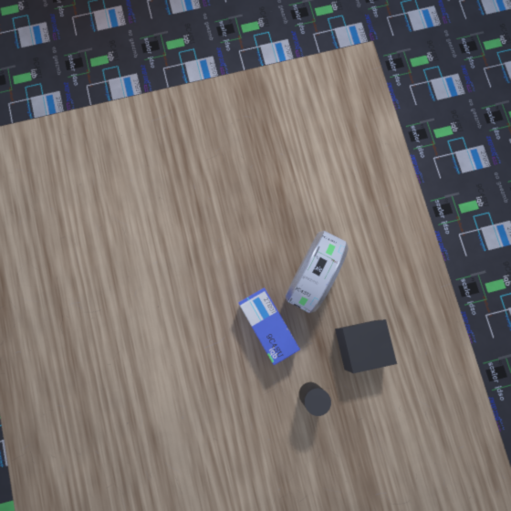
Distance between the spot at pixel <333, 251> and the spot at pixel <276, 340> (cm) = 11 cm
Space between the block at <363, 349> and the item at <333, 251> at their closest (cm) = 3 cm
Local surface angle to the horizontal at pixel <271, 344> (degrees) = 0 degrees
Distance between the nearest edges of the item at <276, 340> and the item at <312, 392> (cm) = 4 cm
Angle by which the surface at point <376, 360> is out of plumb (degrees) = 90 degrees
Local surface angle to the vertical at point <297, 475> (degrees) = 90 degrees
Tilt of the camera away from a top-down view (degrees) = 9 degrees
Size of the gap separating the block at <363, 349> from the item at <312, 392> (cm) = 3 cm
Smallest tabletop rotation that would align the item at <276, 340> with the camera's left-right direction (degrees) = 60 degrees
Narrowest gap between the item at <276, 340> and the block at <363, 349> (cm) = 5 cm
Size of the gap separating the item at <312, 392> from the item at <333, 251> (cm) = 8 cm
